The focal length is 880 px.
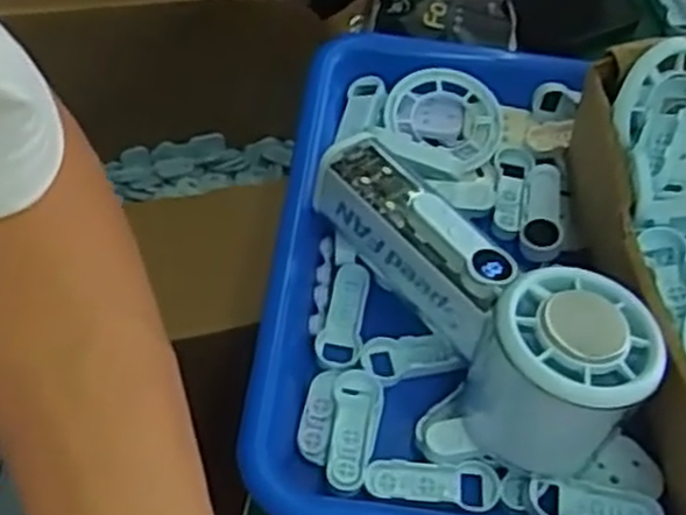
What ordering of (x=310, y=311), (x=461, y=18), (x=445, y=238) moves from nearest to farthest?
(x=445, y=238), (x=310, y=311), (x=461, y=18)

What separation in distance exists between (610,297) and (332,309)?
11.8cm

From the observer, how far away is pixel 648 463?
0.342 meters

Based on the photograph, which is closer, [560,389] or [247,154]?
[560,389]

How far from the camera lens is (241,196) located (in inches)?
27.70

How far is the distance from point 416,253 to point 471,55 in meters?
0.146

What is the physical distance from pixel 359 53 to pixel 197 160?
50.9cm

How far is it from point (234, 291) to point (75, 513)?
0.498 metres

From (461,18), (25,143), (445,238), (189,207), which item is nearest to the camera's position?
(25,143)

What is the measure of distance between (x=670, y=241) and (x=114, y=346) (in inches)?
8.16

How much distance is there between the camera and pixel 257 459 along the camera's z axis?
0.304 m

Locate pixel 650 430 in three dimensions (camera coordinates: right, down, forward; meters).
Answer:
(0.112, 0.063, 0.324)

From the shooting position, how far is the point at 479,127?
42.5cm

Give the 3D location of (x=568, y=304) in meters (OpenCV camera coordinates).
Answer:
(0.077, 0.016, 0.301)

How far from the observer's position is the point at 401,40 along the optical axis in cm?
43.4

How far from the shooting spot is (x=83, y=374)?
24.8 cm

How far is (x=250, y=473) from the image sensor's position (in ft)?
0.994

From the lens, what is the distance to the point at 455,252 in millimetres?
324

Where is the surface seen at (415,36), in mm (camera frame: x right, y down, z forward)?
(36, -109, 438)

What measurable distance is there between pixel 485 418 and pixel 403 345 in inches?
1.91

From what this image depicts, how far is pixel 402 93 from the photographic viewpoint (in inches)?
16.83

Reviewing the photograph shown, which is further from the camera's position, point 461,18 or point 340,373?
point 461,18

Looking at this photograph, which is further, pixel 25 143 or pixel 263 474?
pixel 263 474
